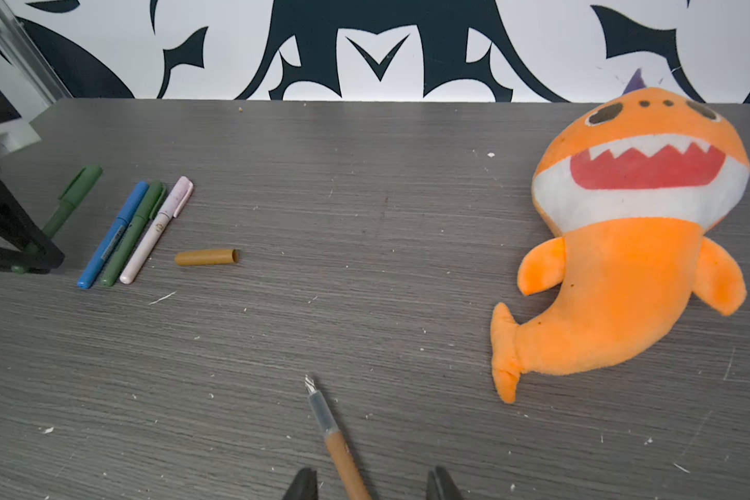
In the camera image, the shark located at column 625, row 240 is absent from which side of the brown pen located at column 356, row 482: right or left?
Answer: Left
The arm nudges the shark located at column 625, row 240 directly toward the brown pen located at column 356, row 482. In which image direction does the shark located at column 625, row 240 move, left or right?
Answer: Left
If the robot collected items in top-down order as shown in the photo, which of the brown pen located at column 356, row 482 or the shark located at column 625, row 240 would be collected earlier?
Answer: The shark
